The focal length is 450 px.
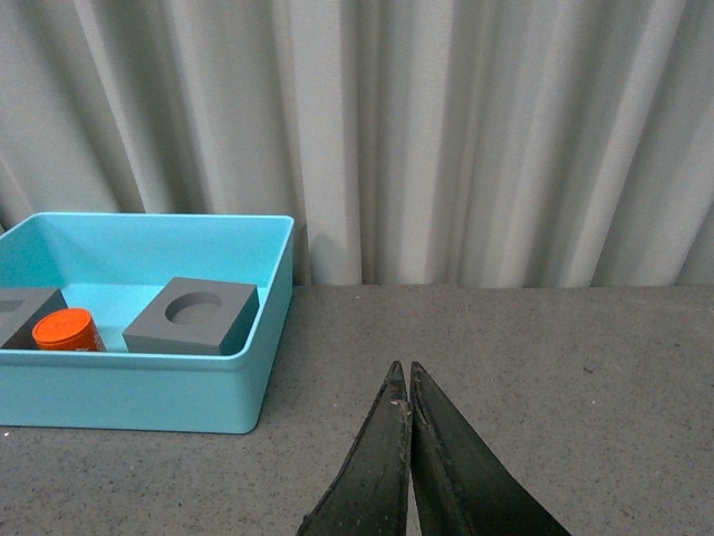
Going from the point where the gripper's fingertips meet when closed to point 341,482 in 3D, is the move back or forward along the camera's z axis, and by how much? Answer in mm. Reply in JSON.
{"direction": "back", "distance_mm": 35}

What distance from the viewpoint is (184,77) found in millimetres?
469

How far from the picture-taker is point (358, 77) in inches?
18.32

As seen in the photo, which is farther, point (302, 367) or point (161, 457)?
point (302, 367)

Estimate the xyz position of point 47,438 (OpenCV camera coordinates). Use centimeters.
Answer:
(-27.3, 14.5, 38.6)

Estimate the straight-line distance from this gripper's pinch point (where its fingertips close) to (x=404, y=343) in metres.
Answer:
0.396

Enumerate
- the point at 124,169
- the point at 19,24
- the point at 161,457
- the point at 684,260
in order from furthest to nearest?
the point at 684,260, the point at 124,169, the point at 19,24, the point at 161,457

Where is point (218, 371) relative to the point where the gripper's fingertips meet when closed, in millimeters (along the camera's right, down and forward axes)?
(-114, 52, 235)

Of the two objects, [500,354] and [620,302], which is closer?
[500,354]

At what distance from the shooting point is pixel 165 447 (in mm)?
378

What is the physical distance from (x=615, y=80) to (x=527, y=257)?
0.217 meters

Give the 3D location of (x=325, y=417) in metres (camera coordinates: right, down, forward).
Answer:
(-0.030, 0.131, 0.406)

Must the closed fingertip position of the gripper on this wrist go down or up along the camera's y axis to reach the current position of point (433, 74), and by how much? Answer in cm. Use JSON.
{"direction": "up", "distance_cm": 22.5}

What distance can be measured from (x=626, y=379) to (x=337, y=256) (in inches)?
13.67

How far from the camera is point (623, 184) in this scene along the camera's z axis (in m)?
0.500

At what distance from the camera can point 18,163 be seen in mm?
497

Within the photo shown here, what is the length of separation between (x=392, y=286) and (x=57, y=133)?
424 mm

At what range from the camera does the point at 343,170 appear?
1.651 ft

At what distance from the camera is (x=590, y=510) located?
330 mm

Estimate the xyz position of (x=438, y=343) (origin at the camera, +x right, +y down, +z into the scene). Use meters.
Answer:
(0.089, 0.077, 0.490)

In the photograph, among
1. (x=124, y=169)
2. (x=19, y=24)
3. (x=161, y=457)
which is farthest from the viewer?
(x=124, y=169)

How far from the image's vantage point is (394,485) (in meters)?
0.065

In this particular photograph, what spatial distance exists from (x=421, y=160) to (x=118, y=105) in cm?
32.5

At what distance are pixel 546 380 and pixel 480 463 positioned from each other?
418 mm

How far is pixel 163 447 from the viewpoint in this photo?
37.8cm

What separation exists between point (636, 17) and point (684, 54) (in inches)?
2.96
